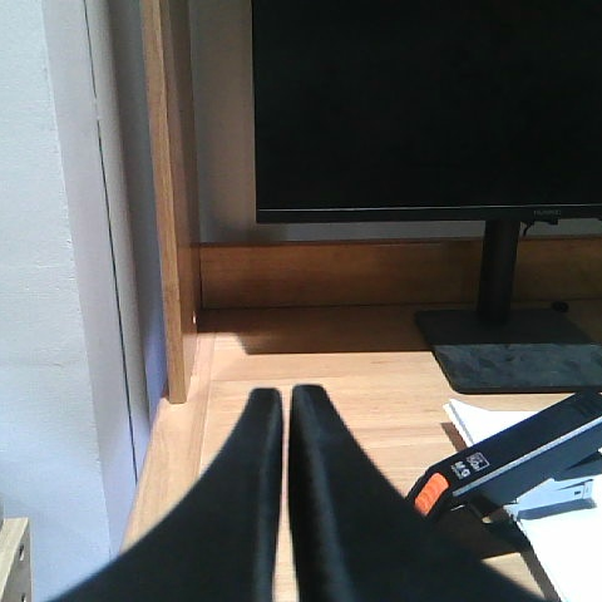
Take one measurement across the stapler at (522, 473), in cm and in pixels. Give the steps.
Physical size ≈ 6.2 cm
Edges: (501, 430), (543, 514)
Size in the image = √((543 − 501)² + (514 − 430)²) = 94 px
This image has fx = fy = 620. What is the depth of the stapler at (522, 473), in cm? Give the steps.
Depth = focal length × physical size ÷ size in the image = 620 × 6.2 ÷ 94 = 40.9 cm
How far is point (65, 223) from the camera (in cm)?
49.0
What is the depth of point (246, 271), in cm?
72.2
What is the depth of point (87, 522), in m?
0.594
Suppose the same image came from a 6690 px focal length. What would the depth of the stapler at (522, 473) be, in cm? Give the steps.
Depth = focal length × physical size ÷ size in the image = 6690 × 6.2 ÷ 94 = 441.3 cm
